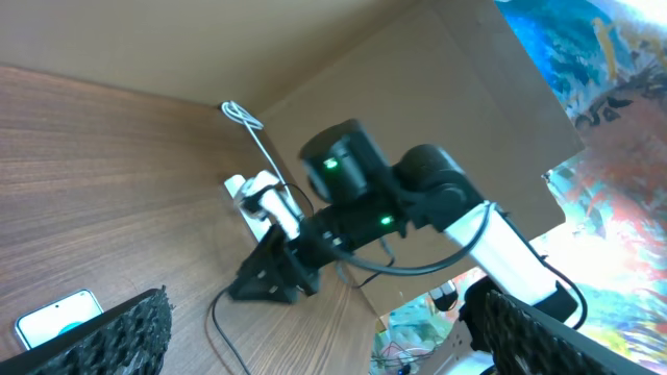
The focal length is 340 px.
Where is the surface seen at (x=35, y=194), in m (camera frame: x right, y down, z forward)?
(-0.327, 0.006, 0.366)

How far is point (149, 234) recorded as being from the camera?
47.2 cm

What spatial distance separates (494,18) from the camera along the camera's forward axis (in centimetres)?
94.2

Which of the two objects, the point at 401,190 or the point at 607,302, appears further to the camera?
the point at 607,302

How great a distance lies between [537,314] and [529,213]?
1.062m

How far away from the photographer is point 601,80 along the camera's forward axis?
230.1 cm

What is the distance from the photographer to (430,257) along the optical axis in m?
1.068

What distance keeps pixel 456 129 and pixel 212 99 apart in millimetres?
688

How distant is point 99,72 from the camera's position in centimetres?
52.6

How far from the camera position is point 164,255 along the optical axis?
475 mm

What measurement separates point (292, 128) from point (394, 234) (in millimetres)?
474

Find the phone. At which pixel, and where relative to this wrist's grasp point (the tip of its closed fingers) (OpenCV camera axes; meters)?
[57,315], offset (-0.260, 0.086, 0.220)

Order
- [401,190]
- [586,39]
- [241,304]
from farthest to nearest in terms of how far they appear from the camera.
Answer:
[586,39] > [241,304] > [401,190]

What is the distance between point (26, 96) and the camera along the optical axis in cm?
41.8

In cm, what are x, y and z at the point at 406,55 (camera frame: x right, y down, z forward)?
(21.5, -39.4, 99.8)

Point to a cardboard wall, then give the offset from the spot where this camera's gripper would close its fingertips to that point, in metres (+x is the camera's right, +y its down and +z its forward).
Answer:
[417,83], offset (0.248, -0.345, 0.907)

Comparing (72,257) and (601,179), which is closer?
(72,257)

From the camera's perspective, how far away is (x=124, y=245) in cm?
42.8

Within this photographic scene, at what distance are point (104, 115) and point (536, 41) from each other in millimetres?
2698
